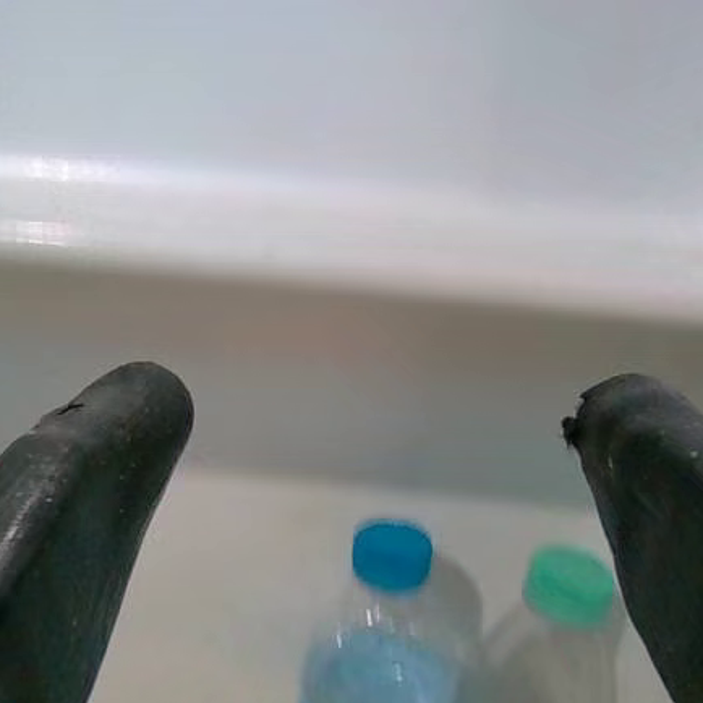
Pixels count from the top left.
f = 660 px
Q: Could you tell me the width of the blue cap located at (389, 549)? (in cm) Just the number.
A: 2.6
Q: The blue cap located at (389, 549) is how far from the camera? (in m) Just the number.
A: 0.217
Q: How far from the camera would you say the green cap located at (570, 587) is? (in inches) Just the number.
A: 8.3
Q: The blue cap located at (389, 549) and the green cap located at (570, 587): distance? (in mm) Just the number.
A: 59
